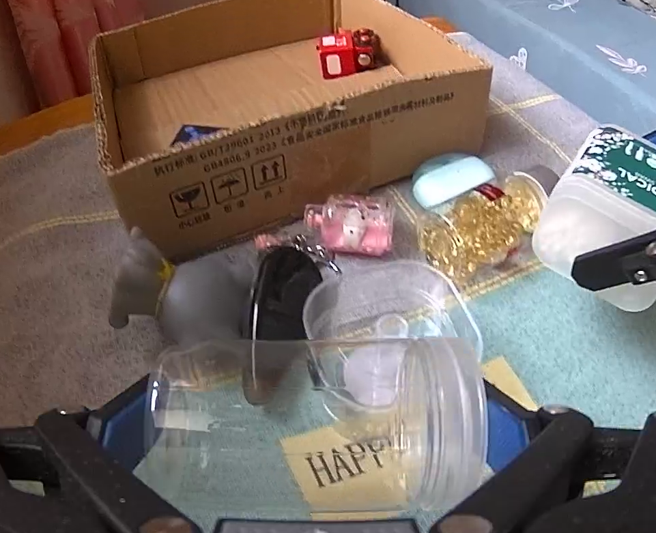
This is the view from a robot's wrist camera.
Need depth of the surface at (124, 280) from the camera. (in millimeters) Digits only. 228
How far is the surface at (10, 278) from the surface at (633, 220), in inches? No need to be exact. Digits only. 14
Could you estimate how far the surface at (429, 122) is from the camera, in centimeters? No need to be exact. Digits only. 32
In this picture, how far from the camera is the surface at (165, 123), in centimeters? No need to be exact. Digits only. 39
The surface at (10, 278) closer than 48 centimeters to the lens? Yes
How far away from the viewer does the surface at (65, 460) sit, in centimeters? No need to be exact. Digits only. 7
